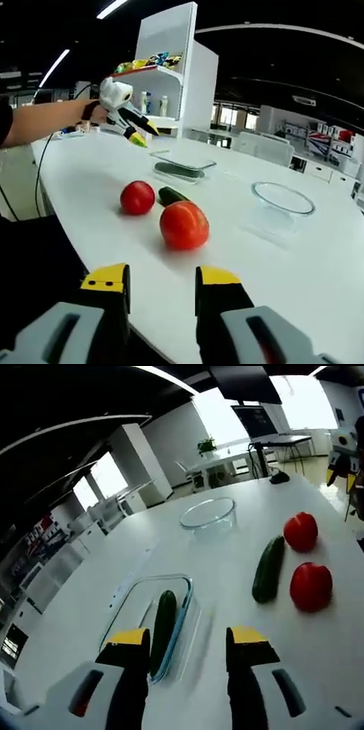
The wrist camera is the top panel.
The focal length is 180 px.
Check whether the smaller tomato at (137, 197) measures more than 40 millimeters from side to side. Yes
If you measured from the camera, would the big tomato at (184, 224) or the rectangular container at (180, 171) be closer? big tomato
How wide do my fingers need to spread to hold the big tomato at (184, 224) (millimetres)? 72
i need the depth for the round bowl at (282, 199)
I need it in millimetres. 409
